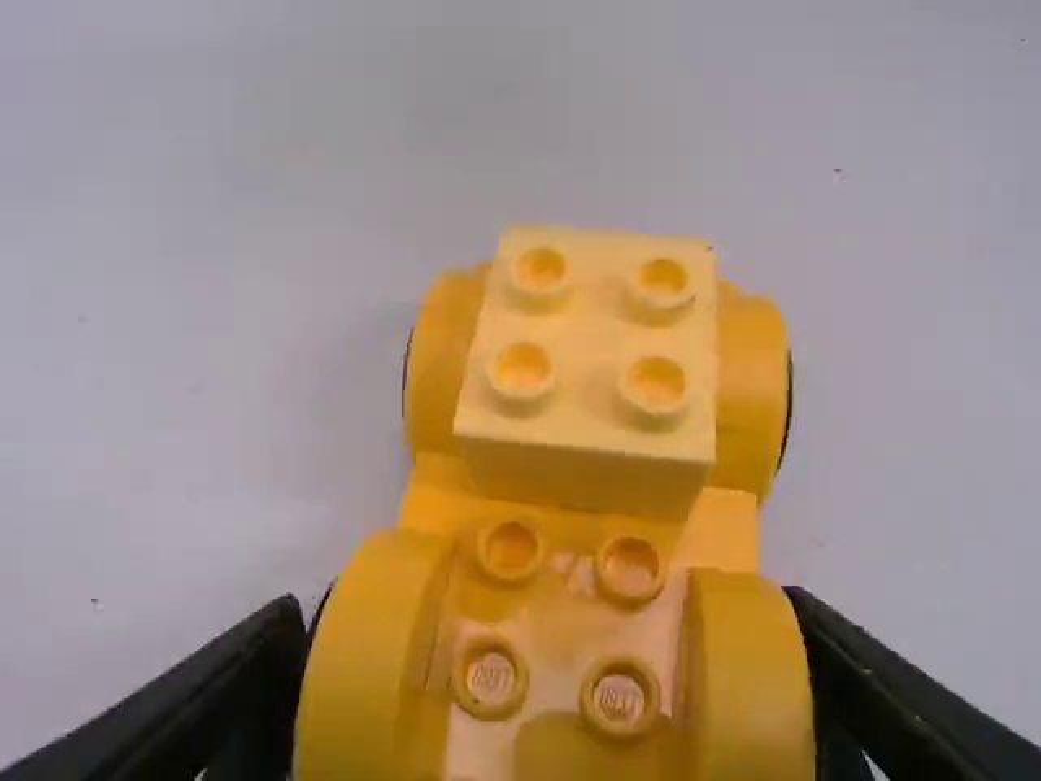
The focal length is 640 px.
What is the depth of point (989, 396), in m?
0.12
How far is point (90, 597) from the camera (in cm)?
10.6
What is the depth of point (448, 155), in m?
0.16
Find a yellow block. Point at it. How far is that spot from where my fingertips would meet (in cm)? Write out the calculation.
Where the fingertips would meet: pixel (537, 627), depth ≈ 9.5 cm
Yellow block: pixel (588, 407), depth ≈ 8.0 cm
Forward = object depth - fingertip depth = 8.0 - 9.5 = -1.5 cm
Right of the fingertips ≈ 0.6 cm
Down from the fingertips ≈ -3.3 cm
Total distance = √(forward² + right² + down²) = √((-1.5)² + 0.6² + (-3.3)²) = 3.7 cm
